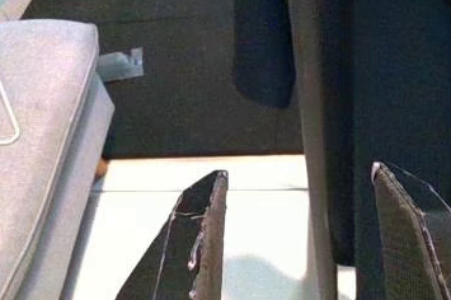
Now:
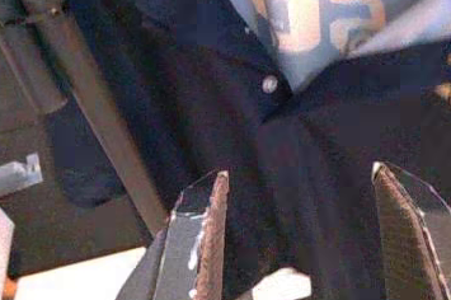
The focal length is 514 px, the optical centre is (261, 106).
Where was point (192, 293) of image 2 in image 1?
on the gripper
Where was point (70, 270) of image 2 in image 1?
[159, 162]
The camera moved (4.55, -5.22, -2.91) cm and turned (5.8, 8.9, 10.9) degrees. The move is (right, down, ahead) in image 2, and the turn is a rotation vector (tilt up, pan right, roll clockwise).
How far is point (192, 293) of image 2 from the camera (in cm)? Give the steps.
In image 1: it moves with the camera, so can't triangulate
Depth by eye ≈ 7.3 cm
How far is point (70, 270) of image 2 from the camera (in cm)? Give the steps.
In image 1: (159, 162)
Lens distortion: small
With the camera's turn undone = (159, 162) rotated by (-5.8, -8.9, -10.9) degrees = (89, 246)
Disparity in y = 246 - 270 = -24 px
Pixels from centre = 246 - 106 = 140 px
Depth = (focal length · move down - pixels from centre · move ahead) / disparity = (514 · (-5.22) - 140 · (-2.91)) / (-24) = (-2683.08 - (-407.4)) / (-24) = -2275.68 / (-24) = 94.8 cm
